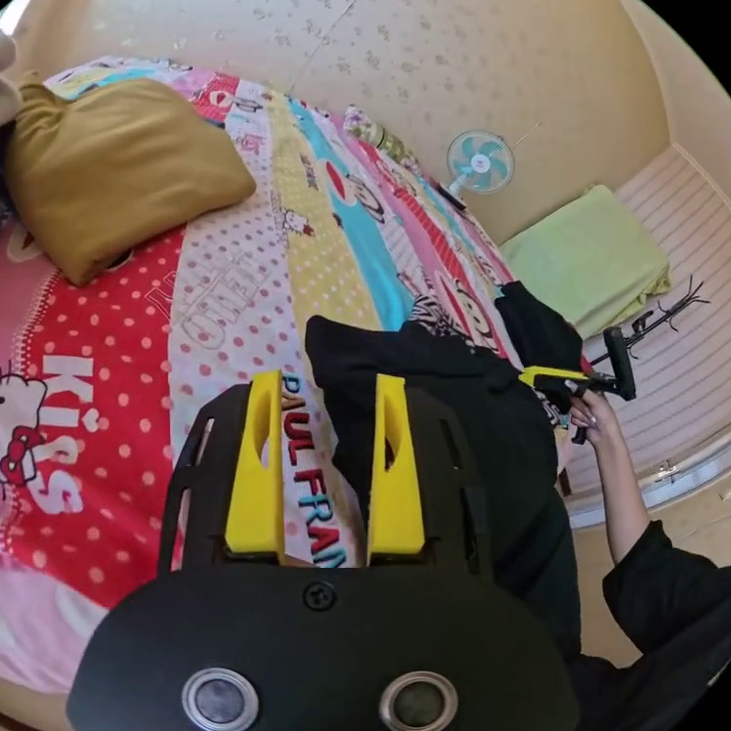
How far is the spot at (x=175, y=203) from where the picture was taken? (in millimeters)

221

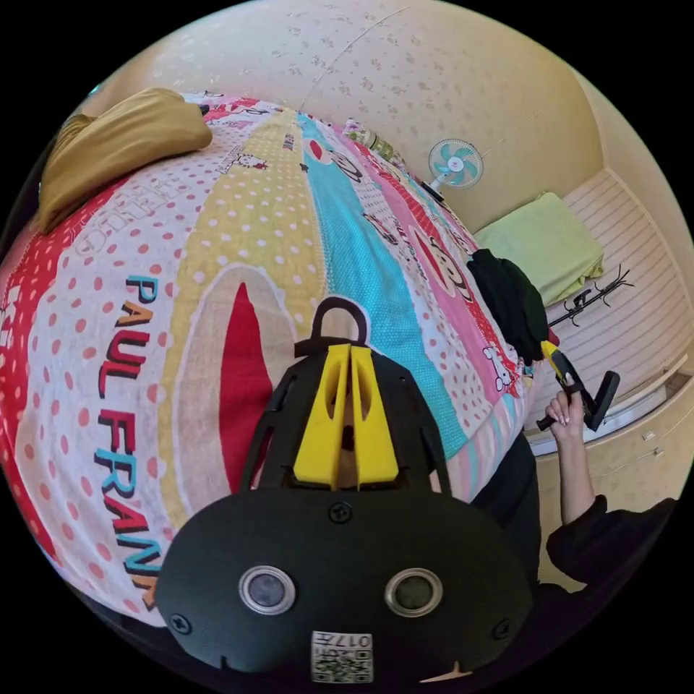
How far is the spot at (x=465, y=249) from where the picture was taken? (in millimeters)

803

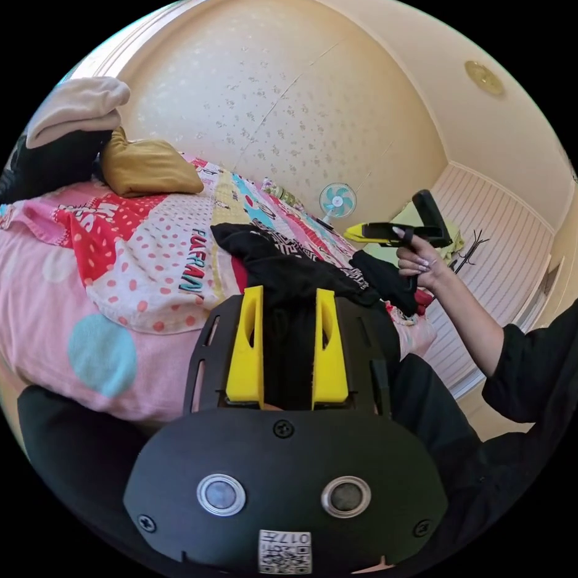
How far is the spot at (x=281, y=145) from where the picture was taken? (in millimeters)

1341

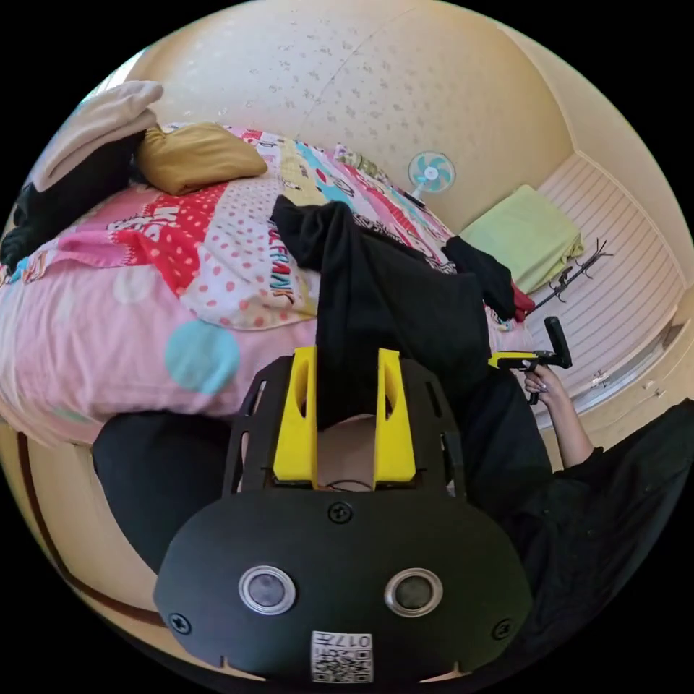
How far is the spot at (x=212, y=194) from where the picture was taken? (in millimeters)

258

